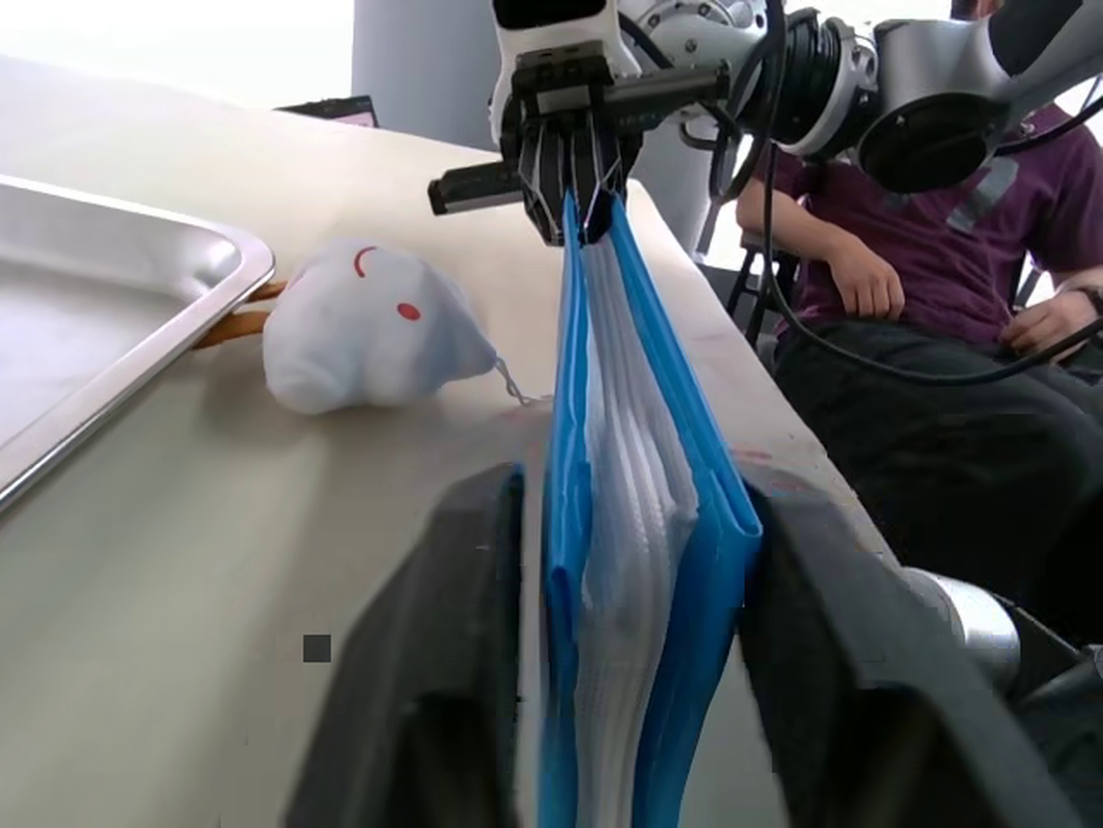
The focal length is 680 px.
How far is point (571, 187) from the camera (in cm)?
20.8
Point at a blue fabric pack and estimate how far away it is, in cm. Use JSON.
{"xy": [652, 530], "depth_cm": 7.8}
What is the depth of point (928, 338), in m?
0.909
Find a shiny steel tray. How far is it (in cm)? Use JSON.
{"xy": [112, 285], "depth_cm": 27.3}
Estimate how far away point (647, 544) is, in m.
0.078
